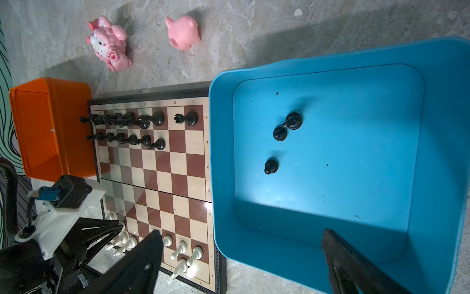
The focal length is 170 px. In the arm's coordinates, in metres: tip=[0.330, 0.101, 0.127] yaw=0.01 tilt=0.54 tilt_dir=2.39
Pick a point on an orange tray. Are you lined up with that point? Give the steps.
Orange tray: pixel (62, 146)
Spot straight below the gripper: (278, 179)
Gap right in the picture: about -0.379 m
Gap up in the picture: about 0.027 m
Picture right, in the arm's axes = (cos(yaw), sin(yaw)) = (cos(0.01), sin(0.01)) = (1.000, 0.010)
Picture up, in the arm's axes = (-sin(yaw), cos(yaw)) = (-0.010, 1.000)
Move = gap right * picture right + gap up * picture up = -0.379 * (1.000, 0.010) + 0.027 * (-0.010, 1.000) = (-0.379, 0.023) m
Goal = tip + move = (0.330, 0.101) + (-0.379, 0.023) = (-0.049, 0.124) m
Length of the move = sqrt((-0.379)^2 + 0.023^2) = 0.380 m
Lined up (within 0.02 m)? 0.380 >= 0.02, so no
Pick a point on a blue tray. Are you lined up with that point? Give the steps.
Blue tray: pixel (371, 177)
Spot straight below the gripper: (278, 179)
Gap right in the picture: about 0.091 m
Gap up in the picture: about 0.013 m
Picture right, in the arm's axes = (cos(yaw), sin(yaw)) = (cos(0.01), sin(0.01)) = (1.000, 0.010)
Picture up, in the arm's axes = (-sin(yaw), cos(yaw)) = (-0.010, 1.000)
Move = gap right * picture right + gap up * picture up = 0.091 * (1.000, 0.010) + 0.013 * (-0.010, 1.000) = (0.091, 0.014) m
Goal = tip + move = (0.330, 0.101) + (0.091, 0.014) = (0.421, 0.115) m
Length of the move = sqrt(0.091^2 + 0.014^2) = 0.092 m
Lined up (within 0.02 m)? 0.092 >= 0.02, so no
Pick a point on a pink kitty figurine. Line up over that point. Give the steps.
Pink kitty figurine: pixel (106, 39)
Spot straight below the gripper: (278, 179)
Gap right in the picture: about -0.248 m
Gap up in the picture: about 0.179 m
Picture right, in the arm's axes = (cos(yaw), sin(yaw)) = (cos(0.01), sin(0.01)) = (1.000, 0.010)
Picture up, in the arm's axes = (-sin(yaw), cos(yaw)) = (-0.010, 1.000)
Move = gap right * picture right + gap up * picture up = -0.248 * (1.000, 0.010) + 0.179 * (-0.010, 1.000) = (-0.250, 0.177) m
Goal = tip + move = (0.330, 0.101) + (-0.250, 0.177) = (0.080, 0.278) m
Length of the move = sqrt((-0.250)^2 + 0.177^2) = 0.306 m
Lined up already (within 0.02 m)? 0.306 >= 0.02, so no
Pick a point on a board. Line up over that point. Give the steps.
Board: pixel (155, 183)
Spot straight below the gripper: (278, 179)
Gap right in the picture: about -0.194 m
Gap up in the picture: about -0.026 m
Picture right, in the arm's axes = (cos(yaw), sin(yaw)) = (cos(0.01), sin(0.01)) = (1.000, 0.010)
Picture up, in the arm's axes = (-sin(yaw), cos(yaw)) = (-0.010, 1.000)
Move = gap right * picture right + gap up * picture up = -0.194 * (1.000, 0.010) + (-0.026) * (-0.010, 1.000) = (-0.194, -0.028) m
Goal = tip + move = (0.330, 0.101) + (-0.194, -0.028) = (0.136, 0.073) m
Length of the move = sqrt((-0.194)^2 + (-0.028)^2) = 0.196 m
Lined up already (within 0.02 m)? 0.196 >= 0.02, so no
